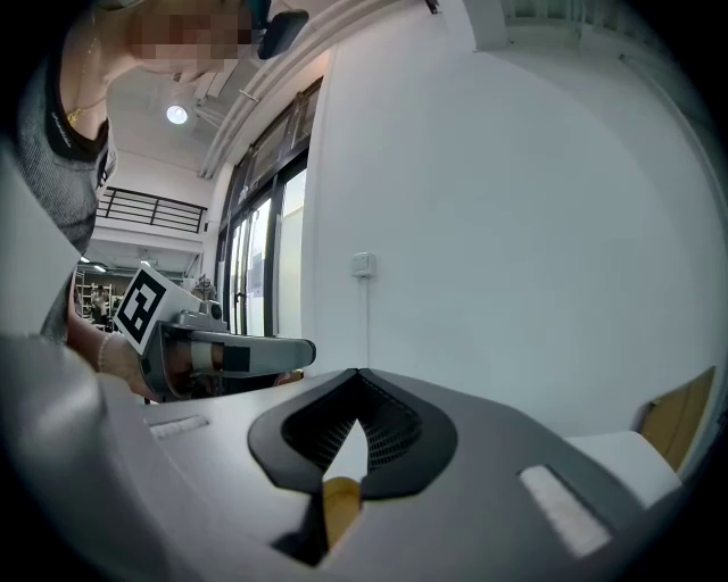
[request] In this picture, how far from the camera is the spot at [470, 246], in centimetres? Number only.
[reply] 44.8
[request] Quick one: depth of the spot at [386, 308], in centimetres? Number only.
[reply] 58.9
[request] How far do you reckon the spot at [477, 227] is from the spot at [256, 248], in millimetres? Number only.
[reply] 2201
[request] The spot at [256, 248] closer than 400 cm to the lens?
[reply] yes
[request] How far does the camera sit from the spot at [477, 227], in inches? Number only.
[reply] 17.2
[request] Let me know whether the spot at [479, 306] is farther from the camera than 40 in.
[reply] no
